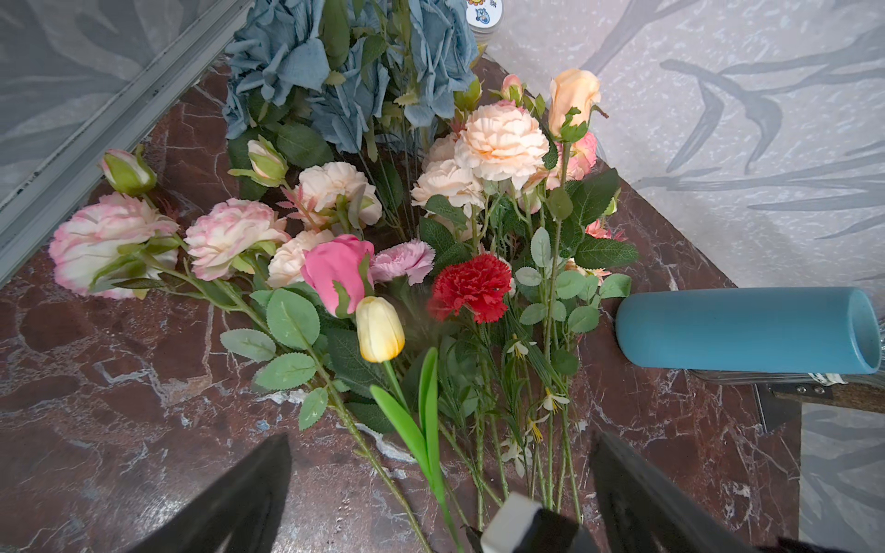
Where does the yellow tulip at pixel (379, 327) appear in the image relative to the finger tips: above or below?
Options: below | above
above
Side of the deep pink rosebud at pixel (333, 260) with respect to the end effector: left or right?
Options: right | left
left
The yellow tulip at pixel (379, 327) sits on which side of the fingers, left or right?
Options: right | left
left
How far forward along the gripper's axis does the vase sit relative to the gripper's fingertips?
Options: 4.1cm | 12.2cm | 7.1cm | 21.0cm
21.0cm
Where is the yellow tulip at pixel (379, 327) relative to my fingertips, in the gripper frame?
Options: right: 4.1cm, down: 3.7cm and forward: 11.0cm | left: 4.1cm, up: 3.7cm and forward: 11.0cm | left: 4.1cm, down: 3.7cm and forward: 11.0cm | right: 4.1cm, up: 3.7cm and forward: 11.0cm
left: 4.1cm, down: 3.7cm and forward: 11.0cm
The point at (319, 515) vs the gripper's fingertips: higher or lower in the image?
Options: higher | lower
lower
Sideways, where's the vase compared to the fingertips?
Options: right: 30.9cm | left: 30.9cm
right: 30.9cm
